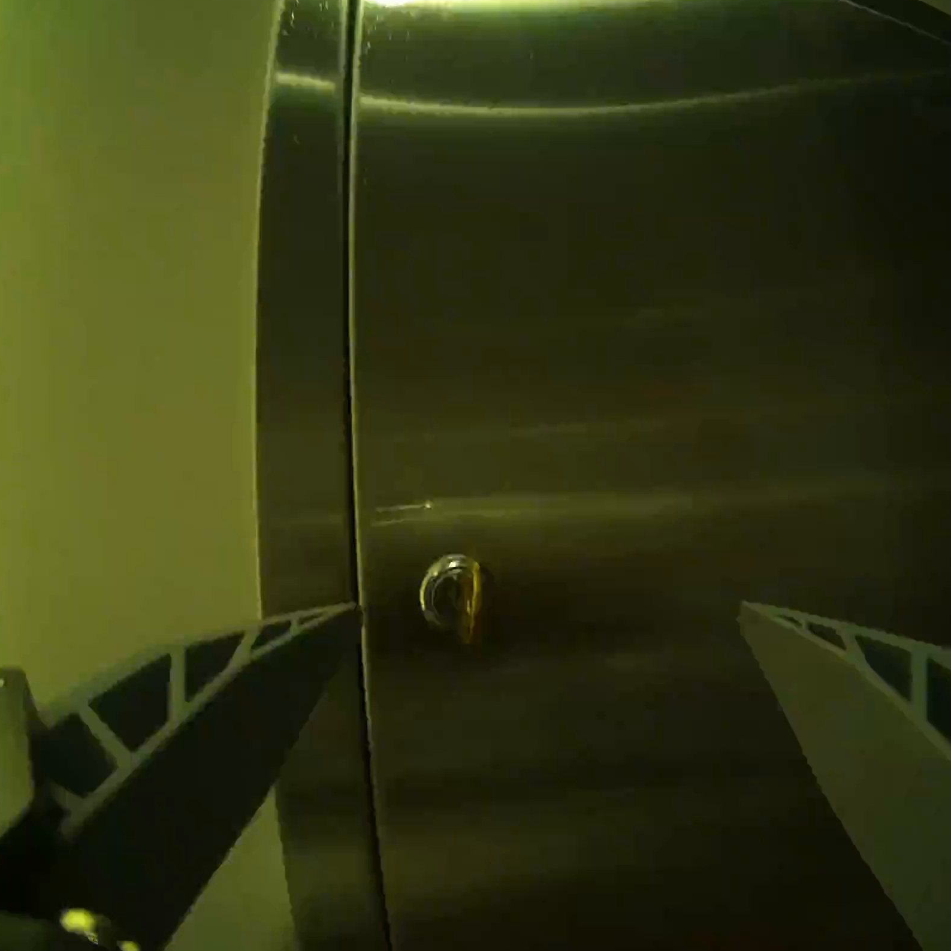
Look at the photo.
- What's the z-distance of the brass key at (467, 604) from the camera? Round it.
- The camera is 16 cm from the brass key at (467, 604).
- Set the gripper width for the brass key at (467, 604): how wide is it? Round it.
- The brass key at (467, 604): about 2 cm.
